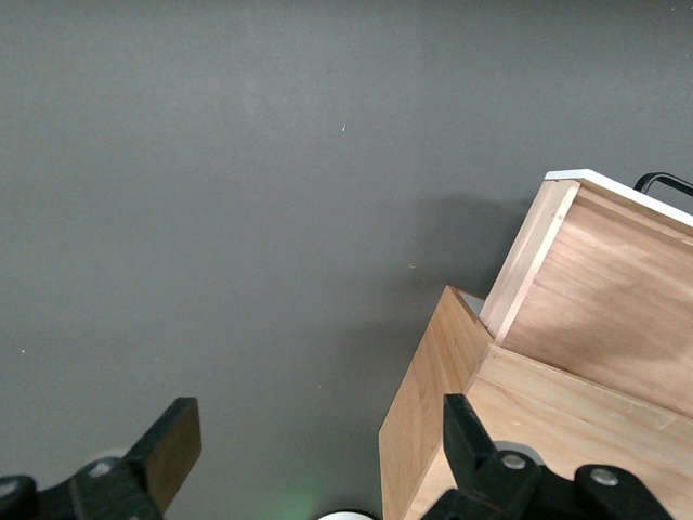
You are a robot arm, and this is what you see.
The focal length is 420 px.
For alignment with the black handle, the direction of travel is right.
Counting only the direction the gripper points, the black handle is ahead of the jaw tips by 10 inches.
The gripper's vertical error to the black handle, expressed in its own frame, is 5 inches up.
